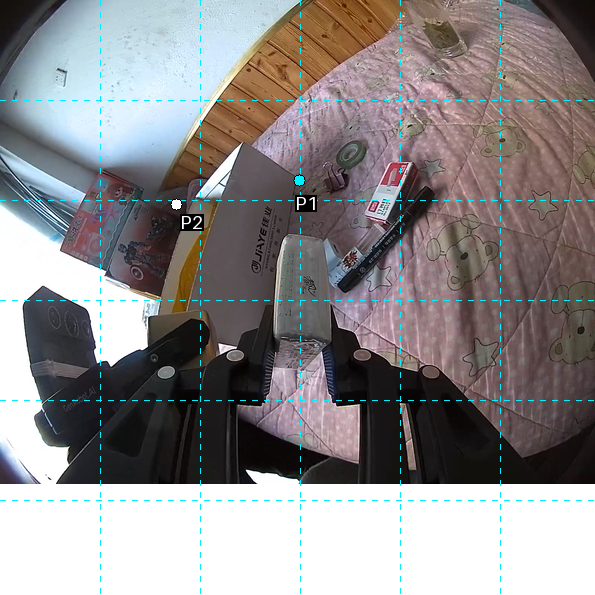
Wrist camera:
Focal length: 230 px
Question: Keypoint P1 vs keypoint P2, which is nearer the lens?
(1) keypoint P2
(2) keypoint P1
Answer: (2)

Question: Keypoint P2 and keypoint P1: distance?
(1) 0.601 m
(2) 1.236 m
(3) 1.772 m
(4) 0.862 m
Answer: (4)

